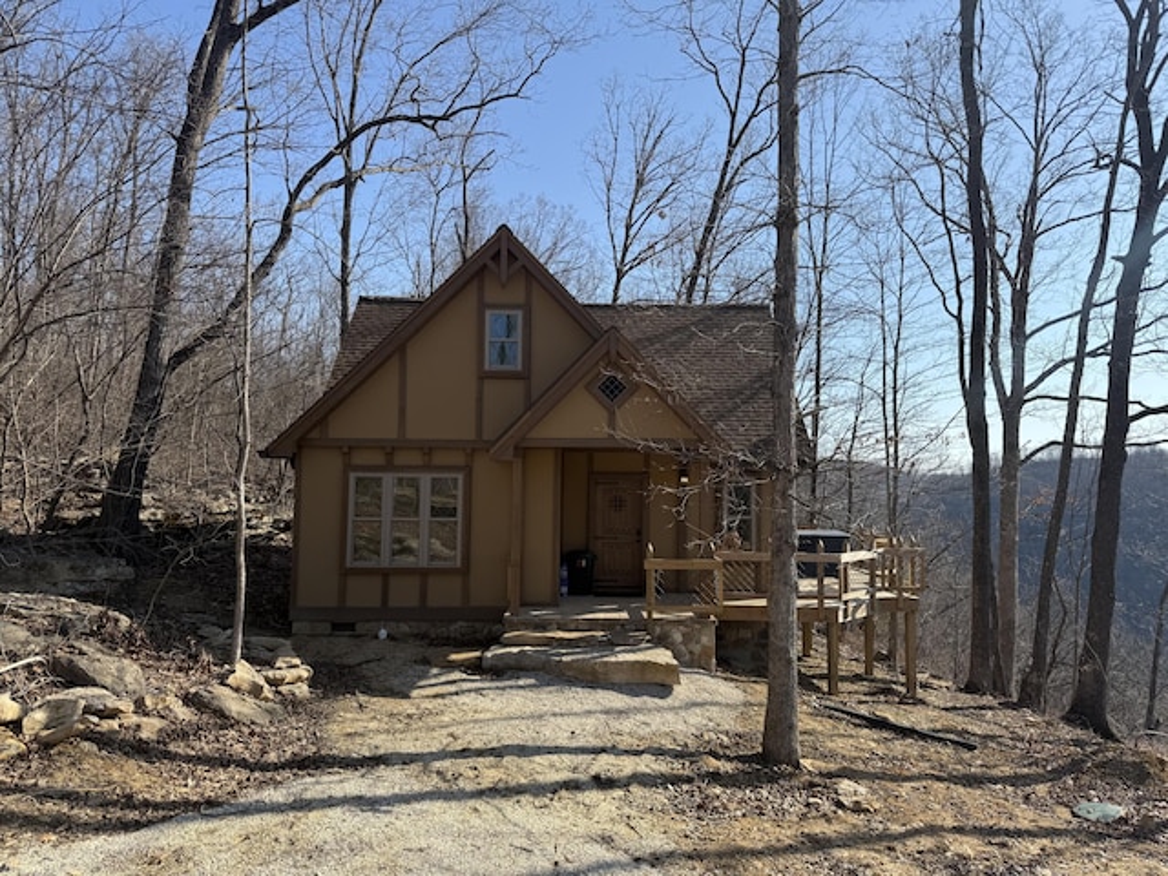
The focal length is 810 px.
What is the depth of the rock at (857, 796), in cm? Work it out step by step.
Endpoints: (834, 787), (876, 807)
True span ~ 39.9 cm
Span in the image = sqrt((876 - 834)**2 + (807 - 787)**2) = 47 px
Depth = focal length * true span / span in the image = 810 * 39.9 / 47 = 687.6 cm
